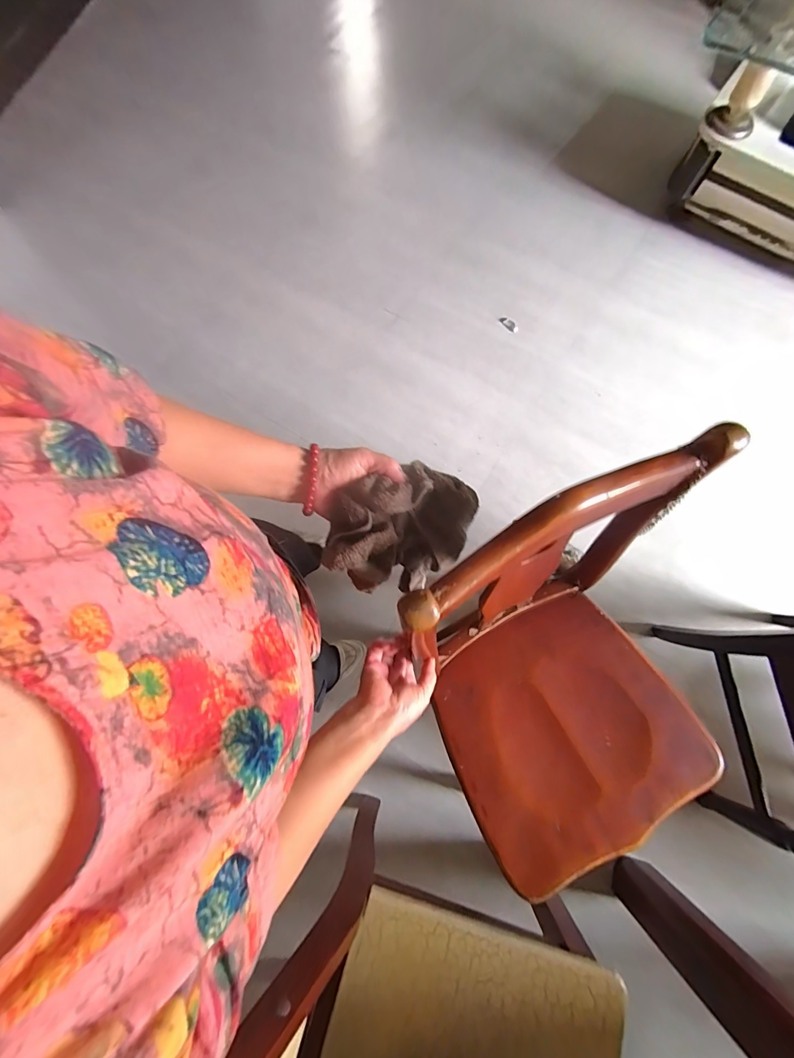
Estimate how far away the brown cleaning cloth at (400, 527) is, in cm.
41.2
